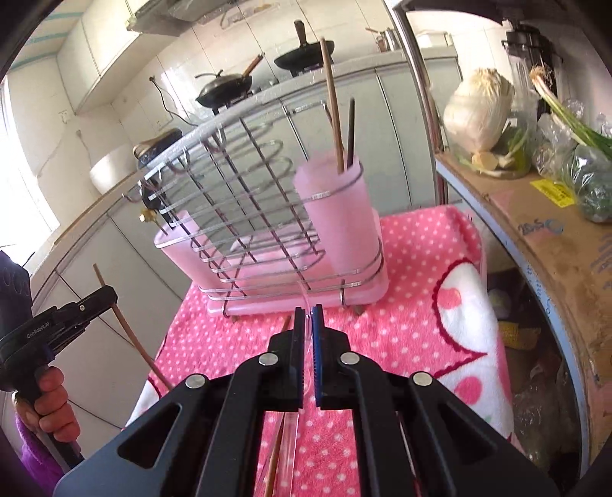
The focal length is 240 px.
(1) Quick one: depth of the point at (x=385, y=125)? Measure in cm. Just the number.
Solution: 82.3
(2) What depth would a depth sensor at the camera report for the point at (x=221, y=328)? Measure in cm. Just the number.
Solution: 34.2
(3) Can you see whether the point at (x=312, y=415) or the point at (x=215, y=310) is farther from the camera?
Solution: point at (x=215, y=310)
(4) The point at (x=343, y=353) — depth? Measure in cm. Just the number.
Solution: 8.2
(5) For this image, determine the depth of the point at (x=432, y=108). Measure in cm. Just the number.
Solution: 38.0
